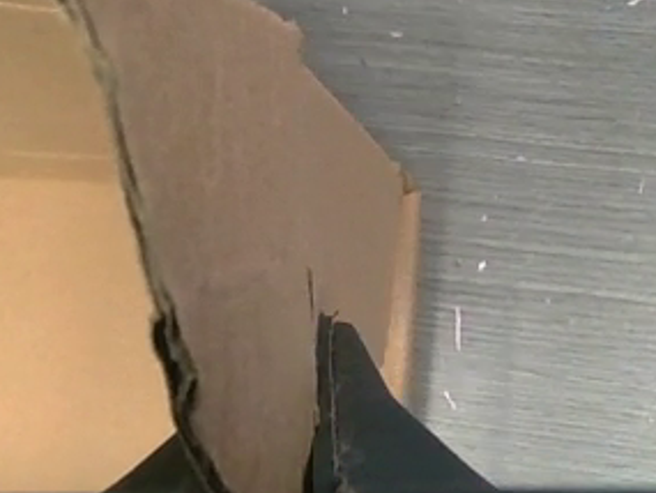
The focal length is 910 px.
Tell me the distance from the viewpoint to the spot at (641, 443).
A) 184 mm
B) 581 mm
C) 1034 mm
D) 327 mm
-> D)
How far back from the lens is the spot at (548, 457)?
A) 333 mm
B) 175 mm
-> A)
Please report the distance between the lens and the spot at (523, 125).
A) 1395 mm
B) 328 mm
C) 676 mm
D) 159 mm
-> B)
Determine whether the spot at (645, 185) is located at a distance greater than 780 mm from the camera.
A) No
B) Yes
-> A)
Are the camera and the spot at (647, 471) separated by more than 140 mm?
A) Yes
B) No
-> A)
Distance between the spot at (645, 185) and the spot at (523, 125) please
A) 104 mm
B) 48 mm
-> B)
